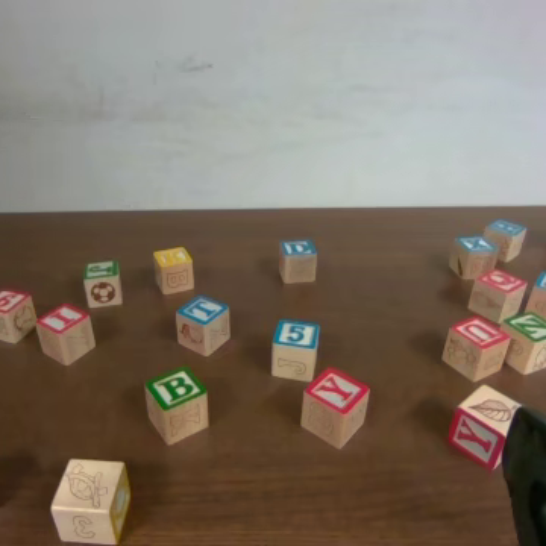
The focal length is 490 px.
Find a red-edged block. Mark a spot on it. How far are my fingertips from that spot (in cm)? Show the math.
Where the fingertips would meet: pixel (225, 448), depth ≈ 9.5 cm
Red-edged block: pixel (337, 395), depth ≈ 29.9 cm
Forward = object depth − fingertip depth = 29.9 − 9.5 = 20.4 cm
Right of the fingertips ≈ 6.6 cm
Down from the fingertips ≈ 4.0 cm
Total distance = √(forward² + right² + down²) = √(20.4² + 6.6² + 4.0²) = 21.8 cm
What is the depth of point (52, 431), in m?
0.317
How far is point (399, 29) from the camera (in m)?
0.520
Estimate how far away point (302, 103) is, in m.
0.560
